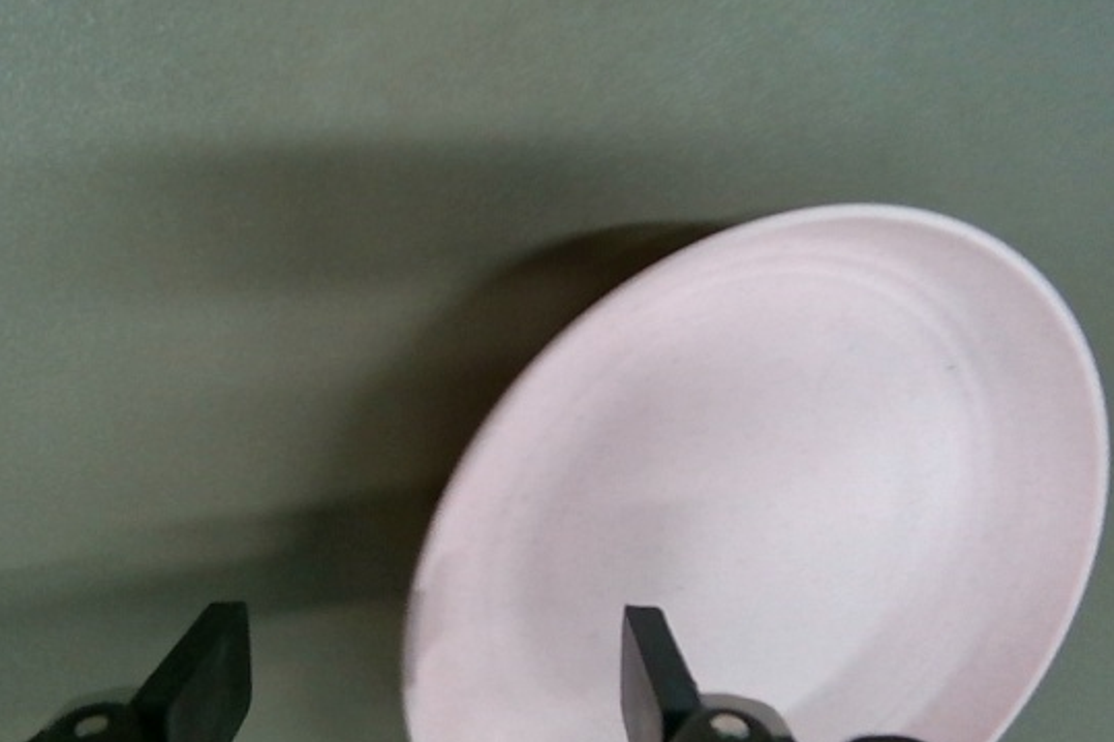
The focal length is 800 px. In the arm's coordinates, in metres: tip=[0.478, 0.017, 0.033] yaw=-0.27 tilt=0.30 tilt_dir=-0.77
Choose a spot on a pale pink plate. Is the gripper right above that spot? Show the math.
Pale pink plate: at (819, 439)
Going straight down, the gripper lands at: (418, 625)
Error right in the picture: about 0.115 m
Error up in the picture: about 0.027 m
Picture right, in the arm's axes = (cos(yaw), sin(yaw)) = (cos(-0.27), sin(-0.27)) = (0.964, -0.267)
Picture up, in the arm's axes = (-sin(yaw), cos(yaw)) = (0.267, 0.964)
Move = error right * picture right + error up * picture up = 0.115 * (0.964, -0.267) + 0.027 * (0.267, 0.964) = (0.118, -0.005) m
Target = tip + move = (0.478, 0.017) + (0.118, -0.005) = (0.596, 0.012) m
Length of the move = sqrt(0.118^2 + (-0.005)^2) = 0.118 m
Lined up (within 0.02 m)? 0.118 >= 0.02, so no
